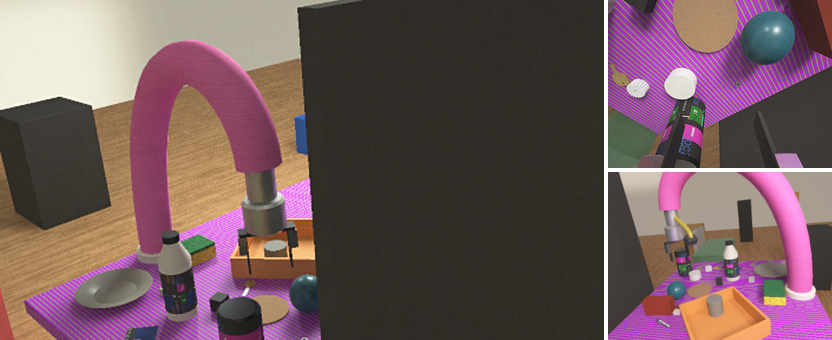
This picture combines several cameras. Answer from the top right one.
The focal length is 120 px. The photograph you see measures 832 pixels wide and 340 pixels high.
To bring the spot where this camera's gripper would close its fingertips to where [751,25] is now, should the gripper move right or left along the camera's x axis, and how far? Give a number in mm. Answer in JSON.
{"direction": "right", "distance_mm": 37}

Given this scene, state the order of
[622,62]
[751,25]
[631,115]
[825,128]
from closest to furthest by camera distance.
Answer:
[751,25]
[622,62]
[631,115]
[825,128]

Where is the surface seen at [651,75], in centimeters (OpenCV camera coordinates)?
(-12.6, -1.7, 21.8)

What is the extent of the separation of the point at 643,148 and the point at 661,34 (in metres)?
1.104

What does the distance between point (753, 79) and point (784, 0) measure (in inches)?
5.07

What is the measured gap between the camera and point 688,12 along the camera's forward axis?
16.2 centimetres

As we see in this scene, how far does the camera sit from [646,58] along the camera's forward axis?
0.657ft

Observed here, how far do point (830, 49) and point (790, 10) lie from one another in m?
0.074

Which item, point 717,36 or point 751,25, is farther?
point 717,36

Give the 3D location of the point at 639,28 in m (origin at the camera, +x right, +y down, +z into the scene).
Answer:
(-0.119, -0.083, 0.174)

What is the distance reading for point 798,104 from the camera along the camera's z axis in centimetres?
46.4

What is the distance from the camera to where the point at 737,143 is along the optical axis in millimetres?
503

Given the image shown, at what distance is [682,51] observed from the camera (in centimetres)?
19.5

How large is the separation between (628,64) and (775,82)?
274 millimetres

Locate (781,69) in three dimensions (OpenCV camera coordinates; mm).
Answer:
(115, -27, 220)

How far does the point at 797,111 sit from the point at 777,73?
1.039 ft

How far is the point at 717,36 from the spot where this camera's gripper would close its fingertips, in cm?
12.7

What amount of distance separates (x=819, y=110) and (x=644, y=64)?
53.2 cm

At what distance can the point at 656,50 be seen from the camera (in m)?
0.194

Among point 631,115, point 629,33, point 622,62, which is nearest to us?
point 629,33

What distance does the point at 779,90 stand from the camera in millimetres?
247

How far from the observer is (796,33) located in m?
0.186

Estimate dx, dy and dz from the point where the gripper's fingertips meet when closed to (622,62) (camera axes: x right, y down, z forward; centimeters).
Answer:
(-16.8, -6.8, 9.5)

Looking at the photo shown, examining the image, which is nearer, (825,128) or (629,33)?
(629,33)

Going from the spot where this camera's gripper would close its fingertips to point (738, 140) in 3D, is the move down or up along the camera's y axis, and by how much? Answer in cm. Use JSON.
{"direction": "down", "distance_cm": 21.2}

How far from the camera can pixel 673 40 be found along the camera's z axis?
0.608 ft

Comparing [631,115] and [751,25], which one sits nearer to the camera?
[751,25]
